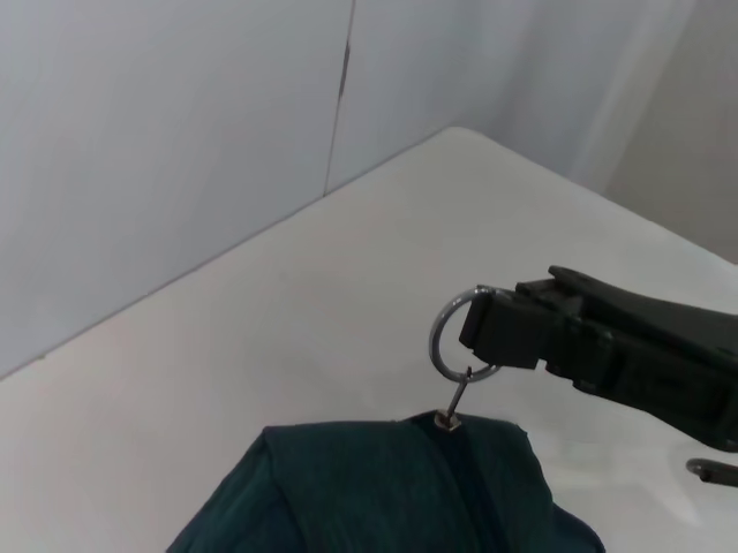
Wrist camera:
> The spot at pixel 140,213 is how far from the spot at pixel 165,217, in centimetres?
2.2 cm.
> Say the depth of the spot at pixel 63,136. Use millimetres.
372 mm.
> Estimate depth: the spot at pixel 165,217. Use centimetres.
47.1 cm.
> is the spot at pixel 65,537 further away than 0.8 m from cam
No.
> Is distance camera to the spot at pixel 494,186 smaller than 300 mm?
No.
